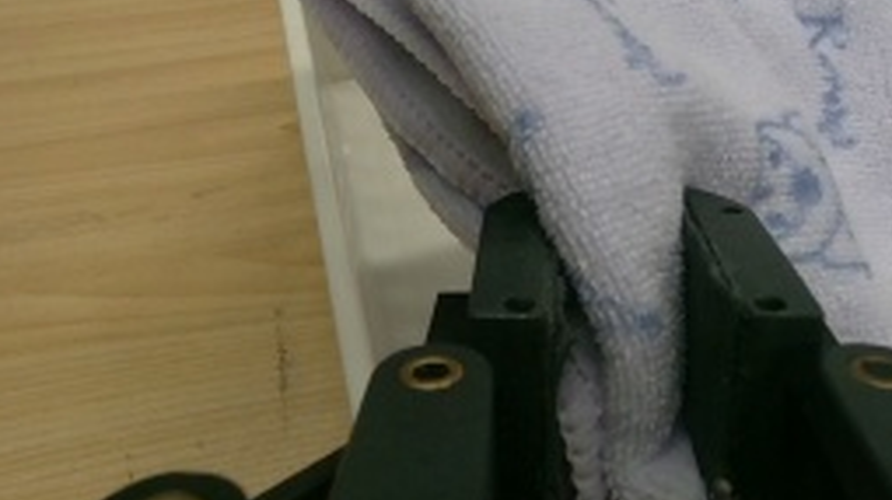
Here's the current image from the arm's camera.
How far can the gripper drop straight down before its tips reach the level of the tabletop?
about 12.6 centimetres
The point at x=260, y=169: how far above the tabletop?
about 0.0 centimetres
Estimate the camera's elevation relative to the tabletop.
about 22.0 centimetres
